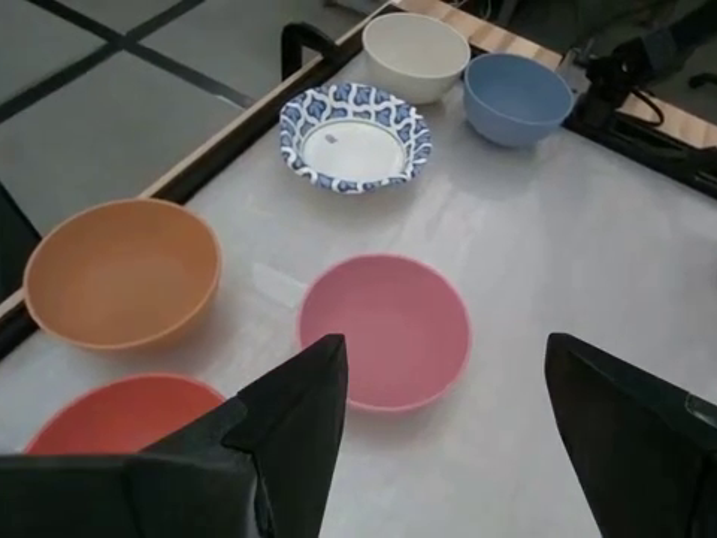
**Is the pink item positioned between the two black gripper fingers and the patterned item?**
Yes, it is.

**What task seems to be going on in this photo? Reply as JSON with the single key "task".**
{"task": "picking up or arranging bowls on a table"}

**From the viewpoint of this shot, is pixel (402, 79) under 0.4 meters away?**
no

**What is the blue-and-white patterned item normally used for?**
Holding or serving food

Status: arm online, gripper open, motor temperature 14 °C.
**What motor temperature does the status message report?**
The reported motor temperature is 14 °C.

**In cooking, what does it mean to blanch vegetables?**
It means briefly boiling them and then cooling them quickly in ice water.

